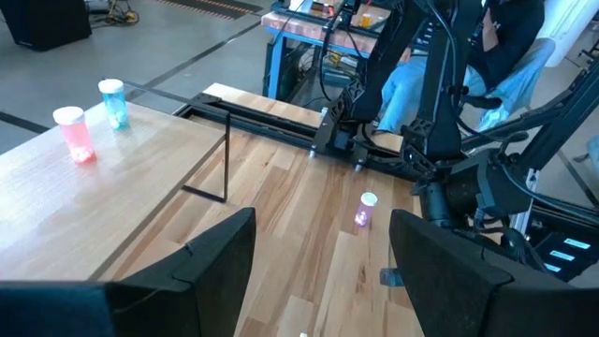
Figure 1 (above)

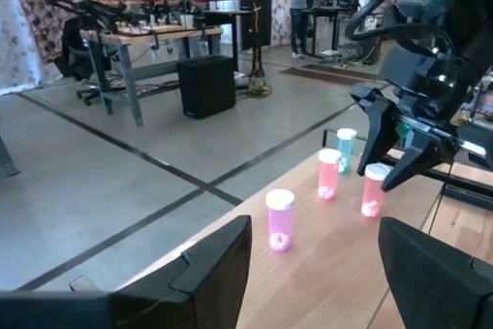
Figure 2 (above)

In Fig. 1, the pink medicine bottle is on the left.
